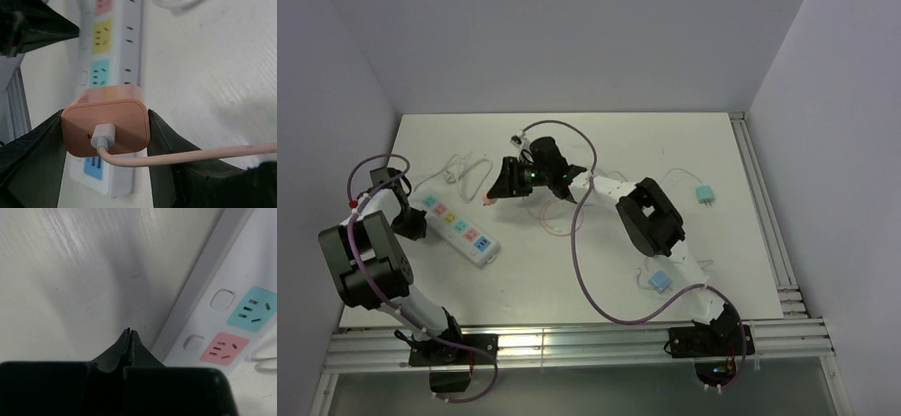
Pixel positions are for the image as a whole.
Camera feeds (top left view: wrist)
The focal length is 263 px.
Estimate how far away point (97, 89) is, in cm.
15.6
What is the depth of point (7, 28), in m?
0.281
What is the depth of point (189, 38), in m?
0.225
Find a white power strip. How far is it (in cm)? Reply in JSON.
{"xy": [115, 25], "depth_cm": 26.6}
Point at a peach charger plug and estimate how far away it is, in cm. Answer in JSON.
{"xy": [110, 118], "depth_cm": 12.5}
